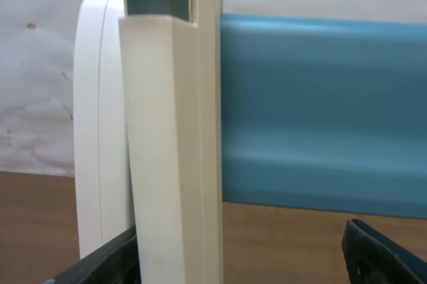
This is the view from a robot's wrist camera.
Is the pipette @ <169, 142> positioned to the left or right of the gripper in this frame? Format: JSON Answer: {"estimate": "left"}
